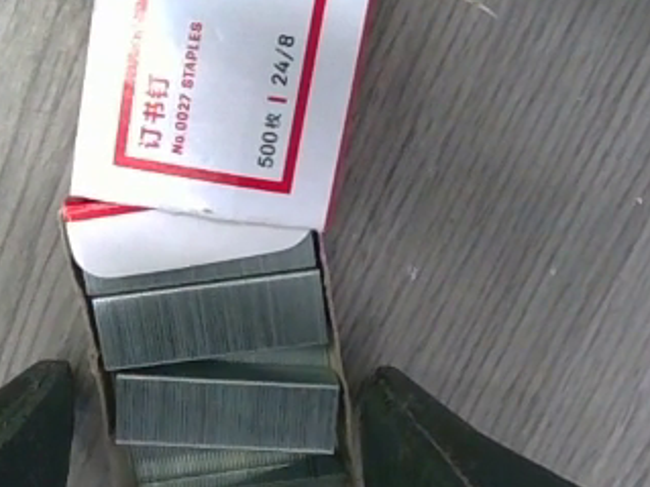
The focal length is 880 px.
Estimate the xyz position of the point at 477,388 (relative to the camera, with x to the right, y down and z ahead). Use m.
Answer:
(0.026, 0.025, 0.155)

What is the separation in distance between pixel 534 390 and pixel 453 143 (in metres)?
0.045

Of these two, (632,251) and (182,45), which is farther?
(632,251)

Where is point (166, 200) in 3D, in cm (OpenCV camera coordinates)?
(-2.4, -0.6, 12.9)

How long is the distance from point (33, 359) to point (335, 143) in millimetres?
63

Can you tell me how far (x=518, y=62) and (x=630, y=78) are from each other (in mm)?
18

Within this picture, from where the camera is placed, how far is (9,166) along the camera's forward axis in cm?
13.8

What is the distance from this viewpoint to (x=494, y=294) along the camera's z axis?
15.2 cm

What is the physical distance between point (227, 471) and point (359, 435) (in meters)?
0.023

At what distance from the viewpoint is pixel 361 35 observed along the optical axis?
0.457 feet

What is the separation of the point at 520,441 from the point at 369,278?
1.59 inches

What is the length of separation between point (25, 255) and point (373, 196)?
58mm

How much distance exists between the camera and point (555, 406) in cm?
15.7

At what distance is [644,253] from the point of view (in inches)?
6.02

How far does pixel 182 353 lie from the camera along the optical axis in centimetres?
13.6

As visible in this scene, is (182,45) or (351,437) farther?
(351,437)

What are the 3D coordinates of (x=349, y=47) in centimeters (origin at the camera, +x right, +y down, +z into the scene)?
(0.3, -2.8, 12.9)

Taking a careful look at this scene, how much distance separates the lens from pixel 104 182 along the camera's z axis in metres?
0.128

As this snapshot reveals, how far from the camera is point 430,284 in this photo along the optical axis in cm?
15.0

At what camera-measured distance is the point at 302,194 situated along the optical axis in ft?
0.433
